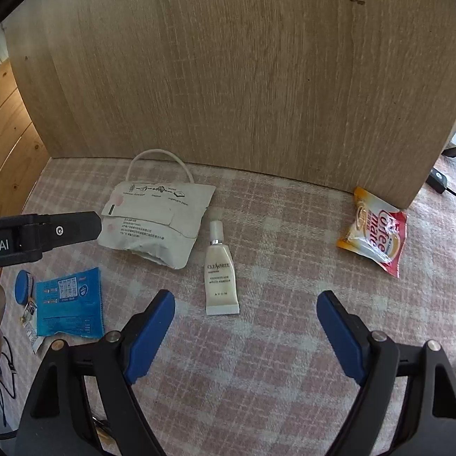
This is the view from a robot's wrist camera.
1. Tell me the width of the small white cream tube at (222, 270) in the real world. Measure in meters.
0.022 meters.
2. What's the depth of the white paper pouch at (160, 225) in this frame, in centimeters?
16.9 centimeters.
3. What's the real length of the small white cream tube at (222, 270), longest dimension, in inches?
2.8 inches.
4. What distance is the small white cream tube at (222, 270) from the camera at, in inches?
6.0 inches.
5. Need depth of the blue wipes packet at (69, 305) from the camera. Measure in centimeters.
15.3 centimeters.
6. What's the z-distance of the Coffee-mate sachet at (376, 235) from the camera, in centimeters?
14.6 centimeters.
